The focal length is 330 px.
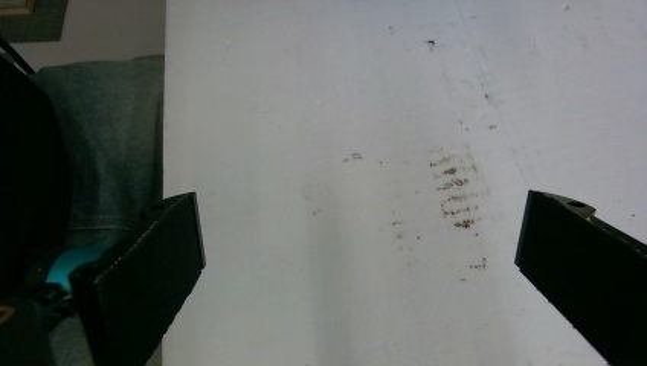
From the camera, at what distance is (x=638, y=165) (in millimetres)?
285

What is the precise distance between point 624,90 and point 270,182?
0.339 meters

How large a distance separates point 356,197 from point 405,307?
0.091m

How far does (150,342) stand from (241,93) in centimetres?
26.0

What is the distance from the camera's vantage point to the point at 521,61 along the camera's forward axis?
0.318m

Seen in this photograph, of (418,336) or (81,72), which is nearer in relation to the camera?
(418,336)

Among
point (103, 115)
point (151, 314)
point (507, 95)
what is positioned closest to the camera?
point (151, 314)

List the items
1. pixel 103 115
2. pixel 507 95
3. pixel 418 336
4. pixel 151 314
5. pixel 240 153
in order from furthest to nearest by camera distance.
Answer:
pixel 103 115
pixel 507 95
pixel 240 153
pixel 418 336
pixel 151 314

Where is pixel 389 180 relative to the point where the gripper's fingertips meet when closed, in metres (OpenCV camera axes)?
(0.047, -0.008, 0.165)

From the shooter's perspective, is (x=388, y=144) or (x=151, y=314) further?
(x=388, y=144)

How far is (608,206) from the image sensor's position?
27.2 cm

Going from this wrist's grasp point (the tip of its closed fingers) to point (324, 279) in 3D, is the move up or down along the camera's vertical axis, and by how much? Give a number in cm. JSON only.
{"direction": "down", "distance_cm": 6.7}

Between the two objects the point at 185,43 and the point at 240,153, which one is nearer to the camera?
the point at 240,153

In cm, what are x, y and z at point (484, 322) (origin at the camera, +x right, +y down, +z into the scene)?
(11.8, 10.3, 24.1)

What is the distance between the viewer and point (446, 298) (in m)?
0.246

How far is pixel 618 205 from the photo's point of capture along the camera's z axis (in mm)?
273

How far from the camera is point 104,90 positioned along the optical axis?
1.270 feet

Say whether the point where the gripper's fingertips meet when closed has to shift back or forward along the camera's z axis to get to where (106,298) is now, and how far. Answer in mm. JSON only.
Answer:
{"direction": "back", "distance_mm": 52}

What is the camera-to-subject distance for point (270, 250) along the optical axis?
0.842 ft

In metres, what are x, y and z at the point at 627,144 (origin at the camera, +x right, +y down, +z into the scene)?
(0.270, -0.034, 0.292)

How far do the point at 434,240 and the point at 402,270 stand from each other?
3.6 centimetres

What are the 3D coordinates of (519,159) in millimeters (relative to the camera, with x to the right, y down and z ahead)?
(170, -20, 285)

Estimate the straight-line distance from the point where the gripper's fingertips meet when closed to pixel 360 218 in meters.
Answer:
0.157

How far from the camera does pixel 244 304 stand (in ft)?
0.797

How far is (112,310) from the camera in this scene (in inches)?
2.42

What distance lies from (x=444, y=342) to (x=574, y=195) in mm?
166

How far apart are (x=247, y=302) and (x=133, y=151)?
0.838 feet
